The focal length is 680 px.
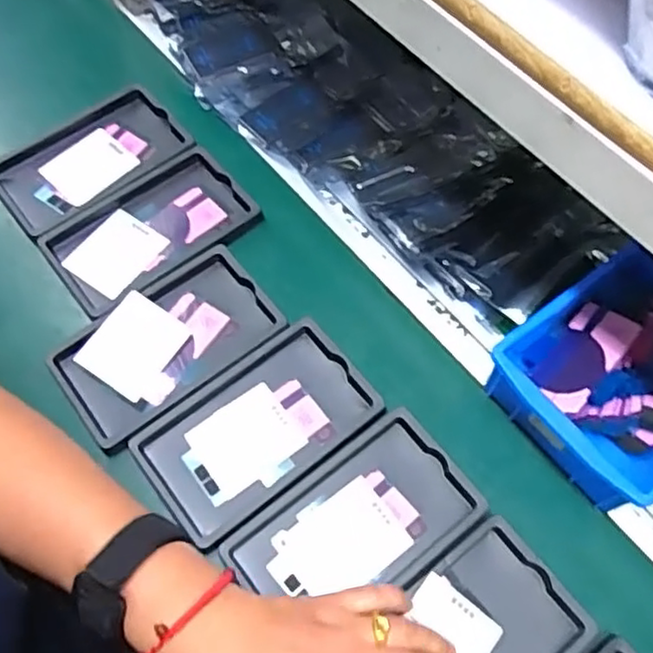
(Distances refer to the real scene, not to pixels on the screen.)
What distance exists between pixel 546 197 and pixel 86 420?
371 millimetres

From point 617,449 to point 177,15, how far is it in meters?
0.558

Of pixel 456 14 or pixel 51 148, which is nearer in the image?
pixel 456 14

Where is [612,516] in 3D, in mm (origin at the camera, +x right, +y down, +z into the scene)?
(198, 131, 466)

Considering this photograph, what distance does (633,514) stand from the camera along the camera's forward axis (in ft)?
1.526

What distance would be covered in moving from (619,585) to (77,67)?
0.660 m

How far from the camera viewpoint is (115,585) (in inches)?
13.38

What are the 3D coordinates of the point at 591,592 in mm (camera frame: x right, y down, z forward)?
(177, 178, 451)

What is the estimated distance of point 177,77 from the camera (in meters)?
0.632

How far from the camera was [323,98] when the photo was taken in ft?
2.016

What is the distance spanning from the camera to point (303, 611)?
1.193ft

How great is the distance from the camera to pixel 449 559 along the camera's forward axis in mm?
438

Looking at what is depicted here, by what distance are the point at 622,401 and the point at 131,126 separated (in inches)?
18.20

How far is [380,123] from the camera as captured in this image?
0.605 meters

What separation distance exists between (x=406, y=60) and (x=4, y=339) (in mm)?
425

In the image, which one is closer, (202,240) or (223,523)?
(223,523)

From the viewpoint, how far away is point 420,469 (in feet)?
1.534

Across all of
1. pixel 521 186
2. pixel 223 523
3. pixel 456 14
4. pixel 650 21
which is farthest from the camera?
pixel 521 186

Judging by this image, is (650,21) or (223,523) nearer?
(650,21)

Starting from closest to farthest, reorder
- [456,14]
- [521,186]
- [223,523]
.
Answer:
[456,14] < [223,523] < [521,186]

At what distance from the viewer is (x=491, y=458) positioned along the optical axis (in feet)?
1.543

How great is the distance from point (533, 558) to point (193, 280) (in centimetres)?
31.7

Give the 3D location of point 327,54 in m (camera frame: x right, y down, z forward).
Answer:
(0.001, -0.256, 0.634)
